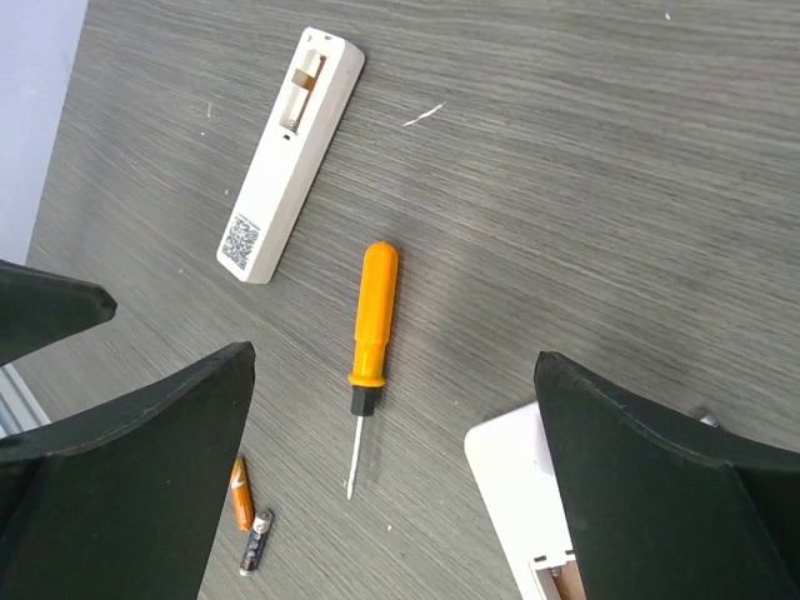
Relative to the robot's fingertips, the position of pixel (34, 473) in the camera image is lower.
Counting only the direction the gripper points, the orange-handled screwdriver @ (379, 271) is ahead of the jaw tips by 9 cm.
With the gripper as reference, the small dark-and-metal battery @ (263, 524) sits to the left.
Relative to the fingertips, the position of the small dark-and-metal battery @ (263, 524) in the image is lower.
